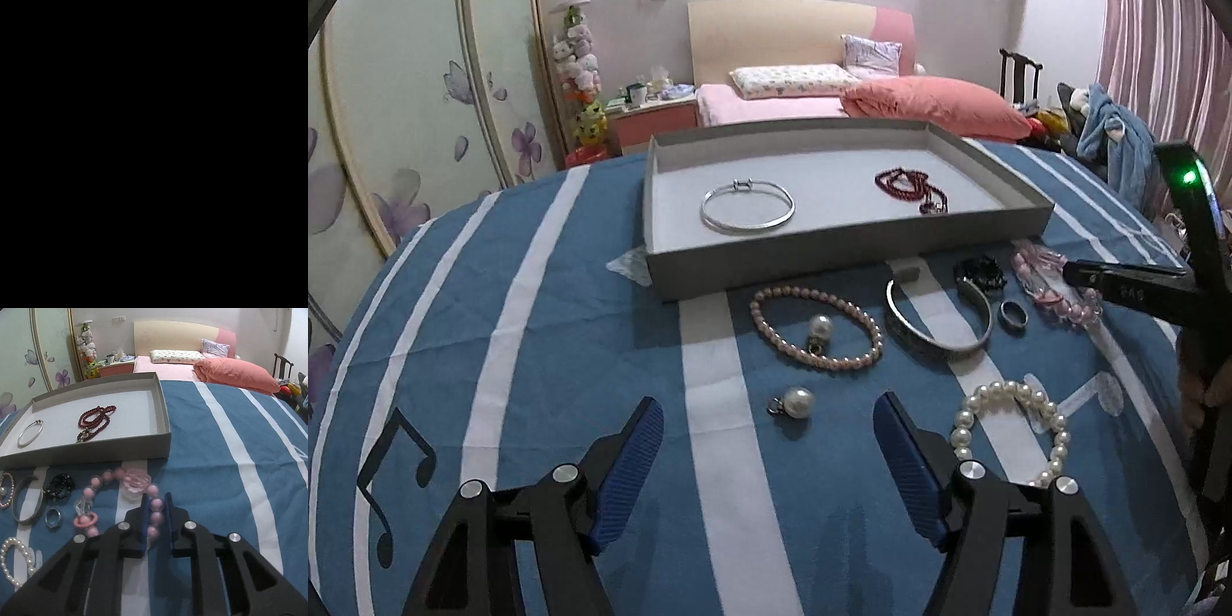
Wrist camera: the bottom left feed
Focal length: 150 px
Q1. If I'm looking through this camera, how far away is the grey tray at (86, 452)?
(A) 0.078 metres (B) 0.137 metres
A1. B

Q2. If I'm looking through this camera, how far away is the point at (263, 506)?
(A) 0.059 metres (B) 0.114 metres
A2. B

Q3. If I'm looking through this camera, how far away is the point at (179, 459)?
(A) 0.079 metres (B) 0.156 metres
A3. B

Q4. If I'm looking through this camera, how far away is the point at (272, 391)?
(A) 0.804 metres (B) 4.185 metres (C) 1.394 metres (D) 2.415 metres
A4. A

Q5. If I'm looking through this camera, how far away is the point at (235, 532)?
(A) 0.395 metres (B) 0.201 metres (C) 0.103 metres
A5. C

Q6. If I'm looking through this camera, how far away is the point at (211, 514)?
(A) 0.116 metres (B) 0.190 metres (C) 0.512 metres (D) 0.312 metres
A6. A

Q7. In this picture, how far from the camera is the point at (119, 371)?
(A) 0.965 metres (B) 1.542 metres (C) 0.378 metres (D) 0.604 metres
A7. B

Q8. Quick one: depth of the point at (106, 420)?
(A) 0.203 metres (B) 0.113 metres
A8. A

